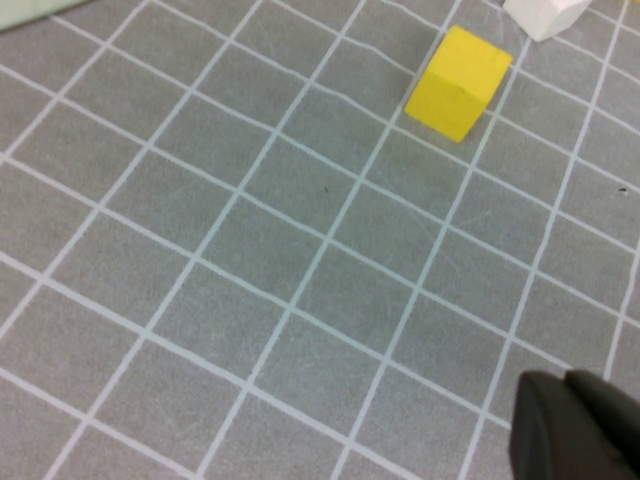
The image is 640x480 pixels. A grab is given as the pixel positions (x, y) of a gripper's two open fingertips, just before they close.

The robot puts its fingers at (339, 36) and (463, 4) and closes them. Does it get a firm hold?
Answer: No

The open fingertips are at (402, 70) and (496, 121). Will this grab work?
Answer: Yes

